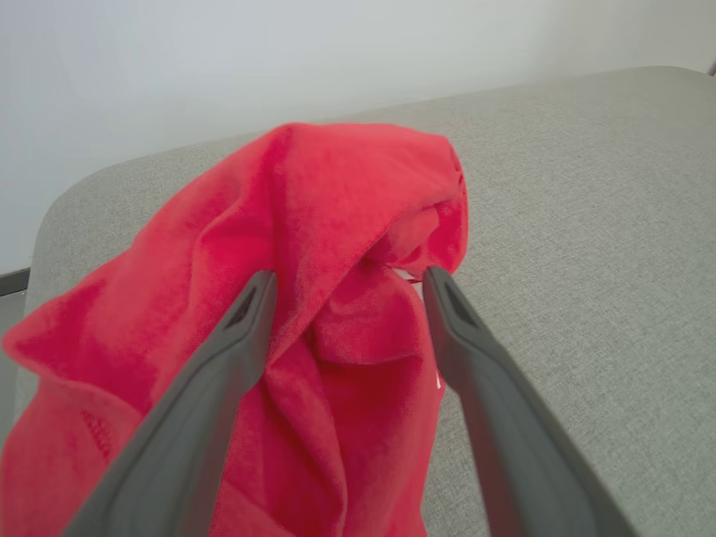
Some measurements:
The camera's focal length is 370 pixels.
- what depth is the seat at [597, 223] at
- 33.0 centimeters
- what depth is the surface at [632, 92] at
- 51.5 centimeters
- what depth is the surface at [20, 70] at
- 45.8 centimeters
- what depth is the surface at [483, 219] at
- 32.3 centimeters
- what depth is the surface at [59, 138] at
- 53.2 centimeters
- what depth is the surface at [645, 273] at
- 29.3 centimeters
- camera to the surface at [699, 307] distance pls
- 27.1 centimeters
